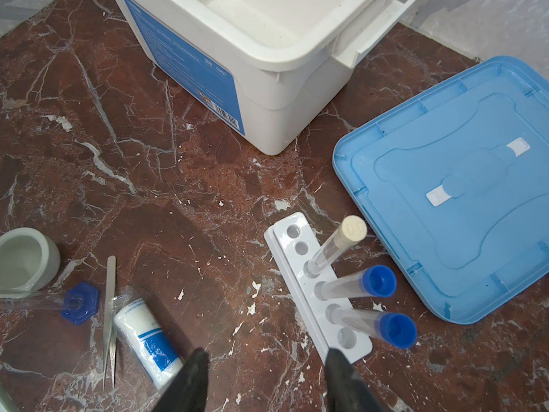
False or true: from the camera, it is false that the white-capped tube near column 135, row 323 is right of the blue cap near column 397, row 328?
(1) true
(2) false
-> 1
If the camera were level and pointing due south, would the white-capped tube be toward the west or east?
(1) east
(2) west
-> 1
